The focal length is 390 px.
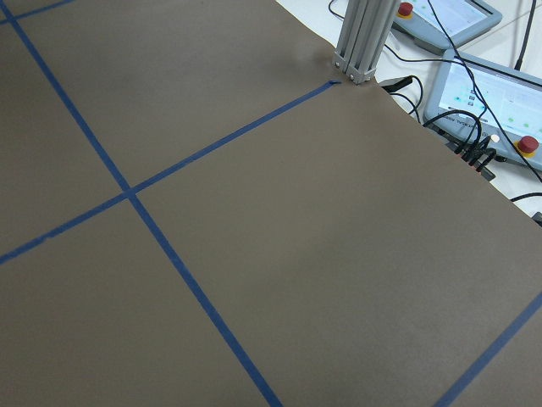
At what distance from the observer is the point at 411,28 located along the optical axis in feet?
2.674

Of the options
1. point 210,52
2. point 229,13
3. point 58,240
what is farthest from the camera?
point 229,13

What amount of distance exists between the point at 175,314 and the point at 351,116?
0.365 meters

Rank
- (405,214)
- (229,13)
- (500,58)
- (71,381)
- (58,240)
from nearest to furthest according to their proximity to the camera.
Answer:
(71,381) → (58,240) → (405,214) → (229,13) → (500,58)

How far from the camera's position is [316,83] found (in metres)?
0.605

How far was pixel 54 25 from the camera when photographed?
627 mm

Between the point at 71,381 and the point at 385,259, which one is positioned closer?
the point at 71,381

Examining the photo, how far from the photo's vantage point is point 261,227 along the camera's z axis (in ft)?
1.550

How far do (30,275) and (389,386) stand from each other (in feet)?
1.291

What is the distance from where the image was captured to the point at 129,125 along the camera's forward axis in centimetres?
53.6

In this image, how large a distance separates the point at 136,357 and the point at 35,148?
0.303 meters

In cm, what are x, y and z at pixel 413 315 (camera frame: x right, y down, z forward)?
(15.7, 12.5, 43.3)

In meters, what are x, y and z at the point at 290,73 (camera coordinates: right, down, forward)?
(0.028, -0.201, 0.613)

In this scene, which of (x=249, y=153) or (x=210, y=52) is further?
(x=210, y=52)

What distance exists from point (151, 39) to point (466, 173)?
51.9 cm

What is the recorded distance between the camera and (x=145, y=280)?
1.405 ft

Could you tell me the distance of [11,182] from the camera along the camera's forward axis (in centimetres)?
47.6

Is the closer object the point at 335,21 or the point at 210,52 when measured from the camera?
the point at 210,52

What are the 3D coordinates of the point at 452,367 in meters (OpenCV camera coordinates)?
(0.188, 0.172, 0.407)

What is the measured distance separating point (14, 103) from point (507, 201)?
0.683 metres

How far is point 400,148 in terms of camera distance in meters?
0.552

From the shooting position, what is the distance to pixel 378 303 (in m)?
0.437

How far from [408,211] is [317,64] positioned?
284 millimetres
